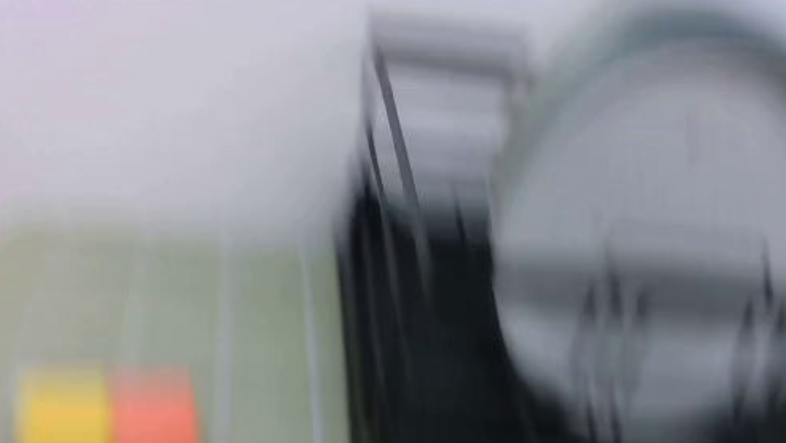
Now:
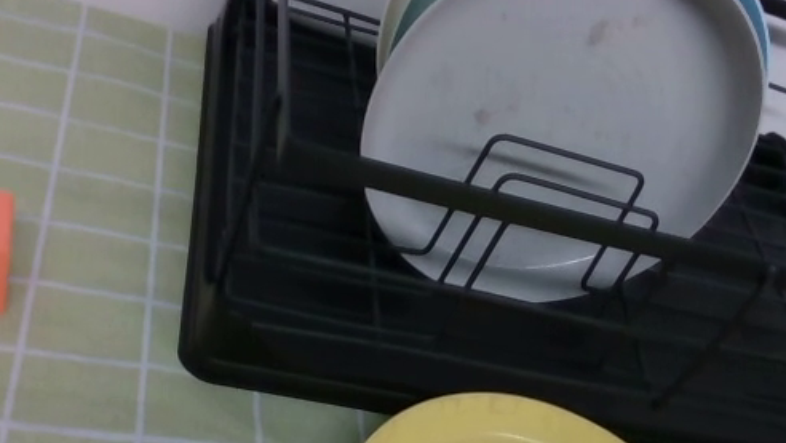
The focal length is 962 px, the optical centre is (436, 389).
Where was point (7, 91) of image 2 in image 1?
[168, 320]
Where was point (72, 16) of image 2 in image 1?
[214, 251]
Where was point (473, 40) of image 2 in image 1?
[577, 168]
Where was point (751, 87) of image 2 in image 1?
out of view
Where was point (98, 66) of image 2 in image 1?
[242, 285]
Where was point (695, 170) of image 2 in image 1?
out of view
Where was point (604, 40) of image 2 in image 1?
[703, 140]
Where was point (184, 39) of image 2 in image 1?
[313, 250]
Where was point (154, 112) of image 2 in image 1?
[296, 313]
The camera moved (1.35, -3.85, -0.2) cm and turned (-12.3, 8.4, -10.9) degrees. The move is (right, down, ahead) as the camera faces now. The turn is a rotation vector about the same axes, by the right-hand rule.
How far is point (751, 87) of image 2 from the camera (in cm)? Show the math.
In image 1: out of view, so can't triangulate
Depth by eye ≈ 49.4 cm
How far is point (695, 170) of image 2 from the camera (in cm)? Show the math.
In image 1: out of view, so can't triangulate
Depth by eye ≈ 52.6 cm
